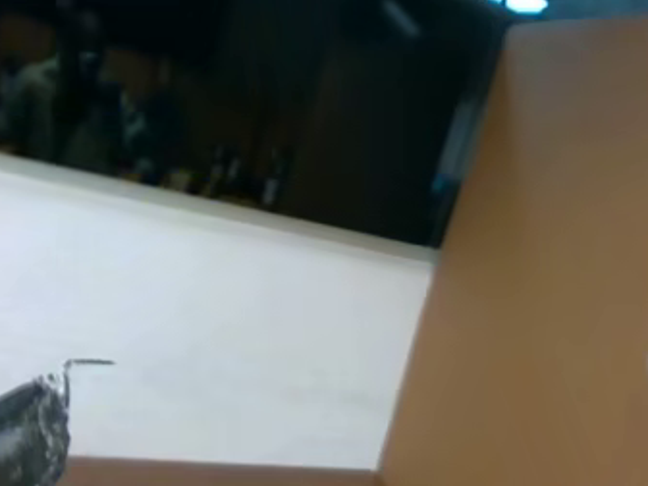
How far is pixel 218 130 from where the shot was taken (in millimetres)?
883

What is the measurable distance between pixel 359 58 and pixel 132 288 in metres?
0.47

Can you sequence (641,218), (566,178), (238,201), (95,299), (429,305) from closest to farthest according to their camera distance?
(641,218) < (566,178) < (95,299) < (238,201) < (429,305)

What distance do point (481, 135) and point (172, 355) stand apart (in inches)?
22.25

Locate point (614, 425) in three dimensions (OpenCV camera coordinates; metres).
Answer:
(0.312, 0.195, 0.664)

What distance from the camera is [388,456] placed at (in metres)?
1.05

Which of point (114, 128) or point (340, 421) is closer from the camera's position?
point (114, 128)

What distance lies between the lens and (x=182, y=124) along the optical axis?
0.86m

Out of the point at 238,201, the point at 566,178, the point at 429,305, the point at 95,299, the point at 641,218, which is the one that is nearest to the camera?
the point at 641,218

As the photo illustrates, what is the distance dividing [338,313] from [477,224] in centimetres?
25.3

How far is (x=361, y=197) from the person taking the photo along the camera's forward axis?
983 mm

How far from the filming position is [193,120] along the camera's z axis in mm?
869

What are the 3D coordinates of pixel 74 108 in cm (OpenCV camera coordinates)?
(-31.9, -17.3, 81.3)

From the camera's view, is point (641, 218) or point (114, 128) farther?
point (114, 128)

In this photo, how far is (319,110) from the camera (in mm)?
929

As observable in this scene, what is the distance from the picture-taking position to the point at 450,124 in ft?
3.31

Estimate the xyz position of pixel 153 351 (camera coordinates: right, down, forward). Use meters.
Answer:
(-0.234, 0.150, 0.891)

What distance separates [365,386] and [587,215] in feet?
1.53

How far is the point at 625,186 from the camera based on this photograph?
27.45 inches

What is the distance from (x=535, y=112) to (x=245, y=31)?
42.1cm

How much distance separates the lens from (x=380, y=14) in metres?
0.93

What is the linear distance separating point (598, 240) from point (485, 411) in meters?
0.29

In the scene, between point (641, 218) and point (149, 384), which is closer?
point (641, 218)
